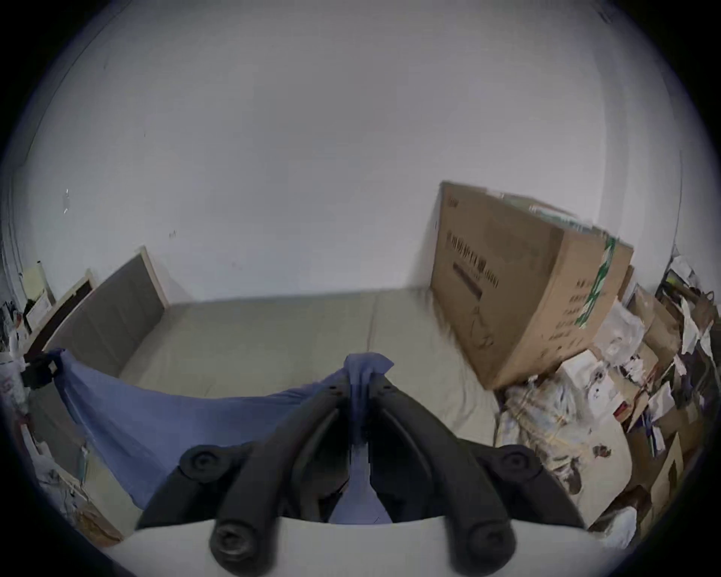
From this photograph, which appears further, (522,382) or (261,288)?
(261,288)

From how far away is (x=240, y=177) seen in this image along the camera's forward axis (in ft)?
2.278

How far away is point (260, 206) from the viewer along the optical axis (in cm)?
76.9

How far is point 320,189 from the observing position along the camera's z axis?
762 mm

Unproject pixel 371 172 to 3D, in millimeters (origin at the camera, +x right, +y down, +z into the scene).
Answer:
(43, -444, 742)

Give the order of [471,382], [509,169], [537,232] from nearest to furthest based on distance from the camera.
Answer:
1. [537,232]
2. [471,382]
3. [509,169]

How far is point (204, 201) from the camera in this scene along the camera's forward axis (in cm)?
71.8

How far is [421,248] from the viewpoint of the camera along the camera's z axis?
926 millimetres

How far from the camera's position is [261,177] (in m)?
0.707

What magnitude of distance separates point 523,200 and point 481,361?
75.7 cm

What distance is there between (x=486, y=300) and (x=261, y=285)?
93.4 cm

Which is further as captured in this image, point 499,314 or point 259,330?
point 259,330

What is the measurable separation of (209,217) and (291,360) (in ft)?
2.330

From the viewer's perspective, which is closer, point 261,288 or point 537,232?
point 537,232

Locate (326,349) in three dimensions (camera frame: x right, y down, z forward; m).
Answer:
(-0.117, 0.208, 0.713)

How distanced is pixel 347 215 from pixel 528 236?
0.650 metres

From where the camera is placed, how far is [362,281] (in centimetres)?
99.2

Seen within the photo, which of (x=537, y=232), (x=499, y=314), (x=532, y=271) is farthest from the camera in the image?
(x=499, y=314)

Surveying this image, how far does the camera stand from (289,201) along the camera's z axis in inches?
30.51

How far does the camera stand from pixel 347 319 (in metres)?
0.847

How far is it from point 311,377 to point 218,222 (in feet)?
2.470

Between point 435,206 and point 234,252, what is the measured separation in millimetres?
909

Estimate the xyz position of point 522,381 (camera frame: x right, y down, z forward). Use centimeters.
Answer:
(51.4, 29.4, 50.8)
